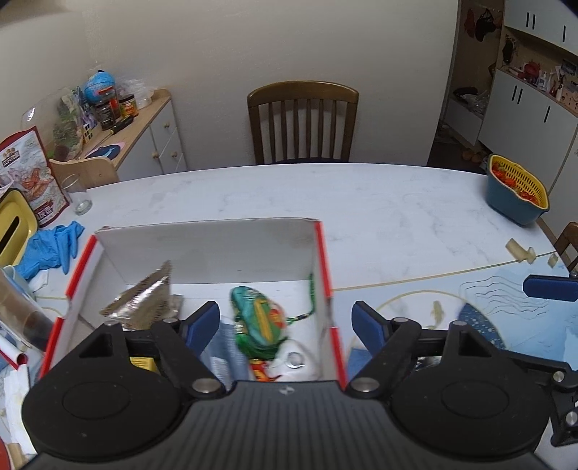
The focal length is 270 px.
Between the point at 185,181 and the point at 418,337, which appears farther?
the point at 185,181

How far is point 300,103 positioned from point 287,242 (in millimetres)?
936

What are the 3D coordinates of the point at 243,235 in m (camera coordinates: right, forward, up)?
(-0.047, 0.297, 0.007)

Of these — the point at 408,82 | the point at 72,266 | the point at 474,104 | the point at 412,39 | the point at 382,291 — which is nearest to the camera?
the point at 382,291

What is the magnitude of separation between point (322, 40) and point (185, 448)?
1.186m

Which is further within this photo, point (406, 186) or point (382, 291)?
point (406, 186)

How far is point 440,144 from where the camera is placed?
228.2 cm

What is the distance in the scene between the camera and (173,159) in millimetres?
1005

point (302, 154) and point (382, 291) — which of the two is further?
point (302, 154)

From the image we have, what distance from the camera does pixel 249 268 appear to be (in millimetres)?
338

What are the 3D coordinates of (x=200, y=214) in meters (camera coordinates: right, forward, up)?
(-0.149, 0.456, 0.046)

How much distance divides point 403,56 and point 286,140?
26.43 inches

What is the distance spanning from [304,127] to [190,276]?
37.85 inches

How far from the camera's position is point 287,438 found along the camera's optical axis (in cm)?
4.2

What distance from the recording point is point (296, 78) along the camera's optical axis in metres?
0.975

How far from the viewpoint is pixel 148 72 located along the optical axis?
0.852m

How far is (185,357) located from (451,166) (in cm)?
254.3

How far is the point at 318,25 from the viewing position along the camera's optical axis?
0.805 meters

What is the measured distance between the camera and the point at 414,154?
1.294 m

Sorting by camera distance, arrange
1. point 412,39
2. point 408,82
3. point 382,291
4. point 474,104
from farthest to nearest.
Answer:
1. point 474,104
2. point 408,82
3. point 412,39
4. point 382,291

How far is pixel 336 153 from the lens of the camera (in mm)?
1191

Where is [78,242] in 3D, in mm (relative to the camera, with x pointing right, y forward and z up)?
(-406, 416, -3)

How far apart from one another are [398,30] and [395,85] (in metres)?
0.269
